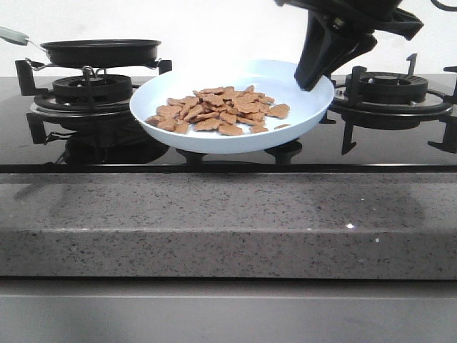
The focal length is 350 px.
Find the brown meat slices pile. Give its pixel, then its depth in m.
(235, 111), 0.302 m
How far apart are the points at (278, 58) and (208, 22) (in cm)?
16.7
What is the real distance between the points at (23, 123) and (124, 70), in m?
0.283
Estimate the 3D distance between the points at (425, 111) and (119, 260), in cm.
40.6
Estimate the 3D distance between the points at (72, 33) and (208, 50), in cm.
29.8
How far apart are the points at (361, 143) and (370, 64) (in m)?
0.353
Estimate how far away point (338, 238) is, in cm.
23.3
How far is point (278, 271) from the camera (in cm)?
24.5
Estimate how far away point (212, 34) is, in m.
0.756
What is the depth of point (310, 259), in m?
0.239
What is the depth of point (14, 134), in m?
0.851
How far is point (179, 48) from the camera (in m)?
0.767
